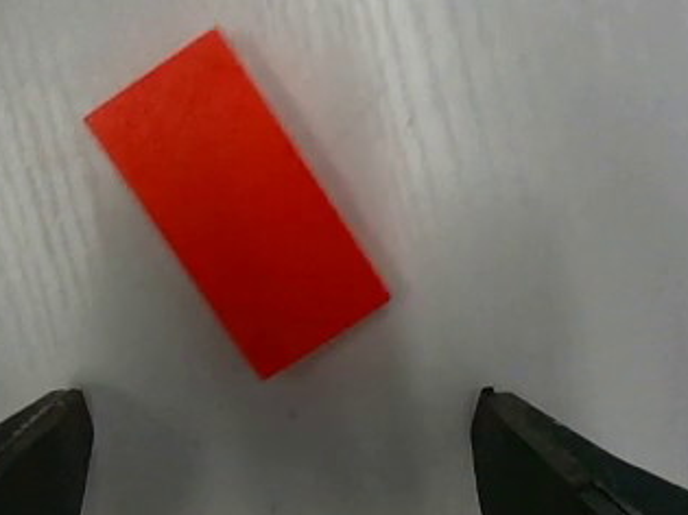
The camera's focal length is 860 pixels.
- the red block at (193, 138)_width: 2.5 centimeters
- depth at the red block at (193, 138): 13.6 centimeters
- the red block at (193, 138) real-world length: 5.1 centimeters
